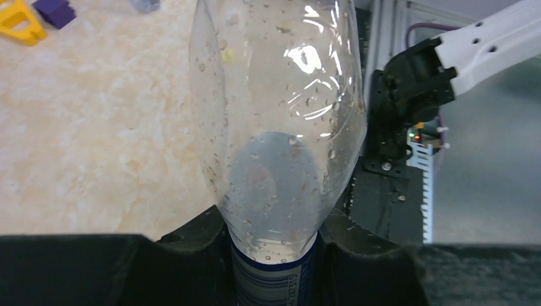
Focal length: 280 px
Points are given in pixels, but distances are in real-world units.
[INFO] spatial distance the spot at (508,72) to the spot at (74,153): 31.2 inches
[INFO] the spot at (175,76) depth: 17.7 inches
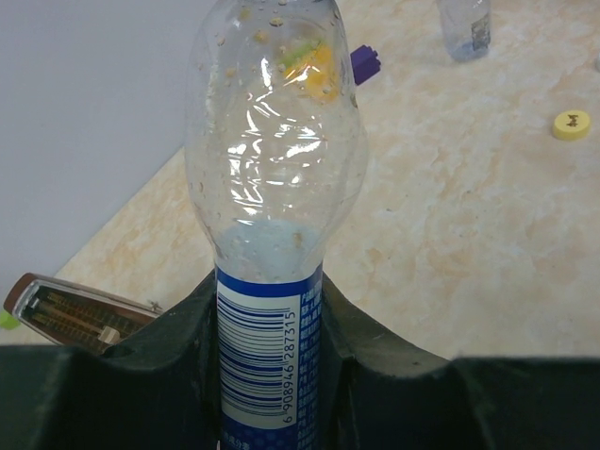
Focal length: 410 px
[INFO] spatial distance the spot at (96,184) to the spot at (142,232): 4.7 inches
[INFO] the spot at (142,232) depth: 25.0 inches
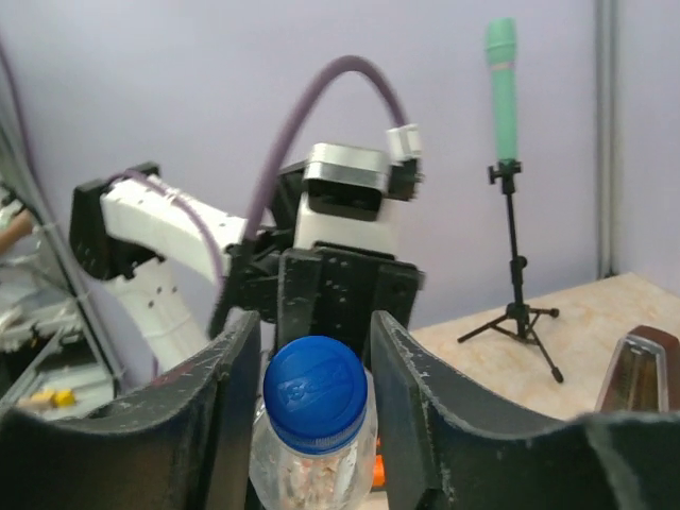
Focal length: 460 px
[INFO] spatial distance the spot at (183,323) to the spot at (522,32): 28.5 inches
[INFO] the spot at (570,381) depth: 27.0 inches
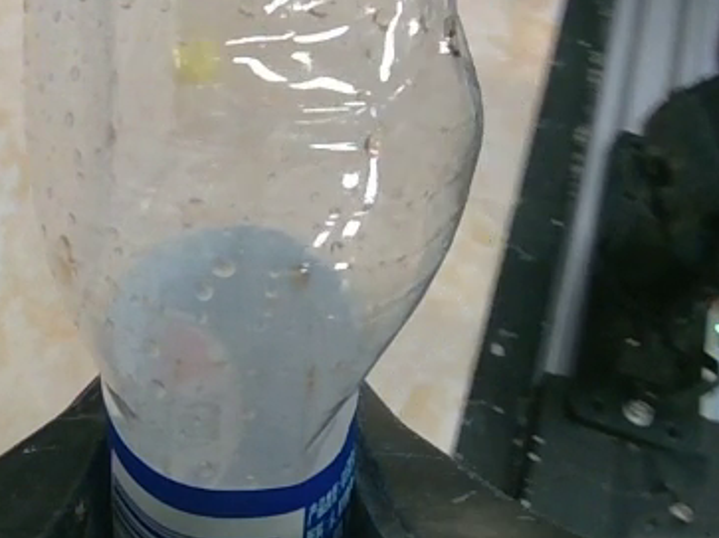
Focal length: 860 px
[INFO] spatial distance the spot at (601,56) to the spot at (284,315): 23.1 inches
[INFO] the spot at (284,315) depth: 3.2 inches
